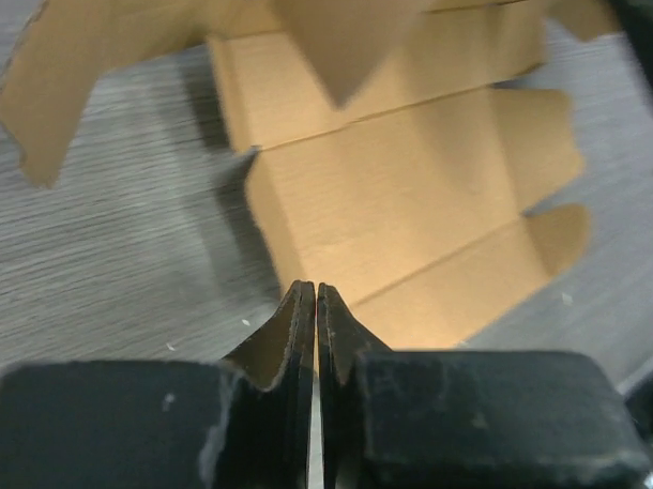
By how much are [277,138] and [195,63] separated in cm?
5.0

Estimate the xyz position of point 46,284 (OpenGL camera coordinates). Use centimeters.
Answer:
(-10.7, -1.5, -15.9)

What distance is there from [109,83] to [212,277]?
3.60 inches

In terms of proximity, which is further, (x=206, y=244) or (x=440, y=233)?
(x=440, y=233)

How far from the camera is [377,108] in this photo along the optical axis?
23.6 cm

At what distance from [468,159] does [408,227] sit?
0.067m

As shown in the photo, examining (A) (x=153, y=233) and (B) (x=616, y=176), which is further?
(B) (x=616, y=176)

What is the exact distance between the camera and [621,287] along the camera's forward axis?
14.20 inches

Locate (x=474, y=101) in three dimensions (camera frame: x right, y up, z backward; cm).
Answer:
(9.7, 9.4, -27.5)

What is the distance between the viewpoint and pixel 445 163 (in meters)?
0.261

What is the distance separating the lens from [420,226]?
0.820 ft

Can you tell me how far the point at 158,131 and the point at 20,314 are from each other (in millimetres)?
90

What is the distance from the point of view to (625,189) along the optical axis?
367 mm

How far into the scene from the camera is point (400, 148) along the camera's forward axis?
0.800 ft

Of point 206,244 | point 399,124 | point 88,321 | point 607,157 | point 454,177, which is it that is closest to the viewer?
point 88,321

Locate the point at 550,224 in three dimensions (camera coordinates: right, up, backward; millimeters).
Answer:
(161, 15, -301)

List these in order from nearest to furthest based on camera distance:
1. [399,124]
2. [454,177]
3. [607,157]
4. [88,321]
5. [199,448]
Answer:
[199,448], [88,321], [399,124], [454,177], [607,157]

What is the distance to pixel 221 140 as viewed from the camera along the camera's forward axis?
19.3cm

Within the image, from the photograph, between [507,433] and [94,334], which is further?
[94,334]

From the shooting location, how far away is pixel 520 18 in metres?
0.291

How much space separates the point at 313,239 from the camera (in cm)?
21.5

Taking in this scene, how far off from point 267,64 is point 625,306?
359mm
